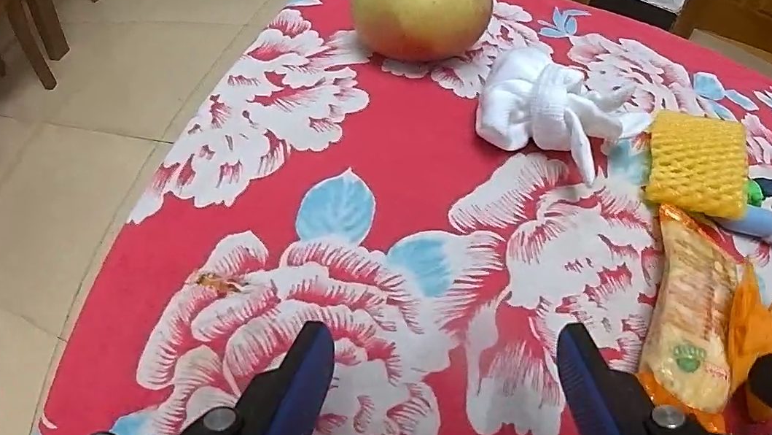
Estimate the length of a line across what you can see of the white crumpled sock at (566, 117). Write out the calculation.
Actual size ≈ 7.0 cm
Edges: (484, 84), (621, 139)
Size in pixels = √((621 - 484)² + (139 - 84)²) = 148 px
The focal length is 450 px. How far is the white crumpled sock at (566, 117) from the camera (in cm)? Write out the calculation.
Depth = focal length × actual size / size in pixels = 450 × 7.0 / 148 = 21.3 cm
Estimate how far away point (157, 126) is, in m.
0.905
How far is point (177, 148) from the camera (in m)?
0.185
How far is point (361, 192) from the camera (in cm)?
18.9
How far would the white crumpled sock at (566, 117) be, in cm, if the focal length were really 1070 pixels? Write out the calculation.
Depth = focal length × actual size / size in pixels = 1070 × 7.0 / 148 = 50.6 cm
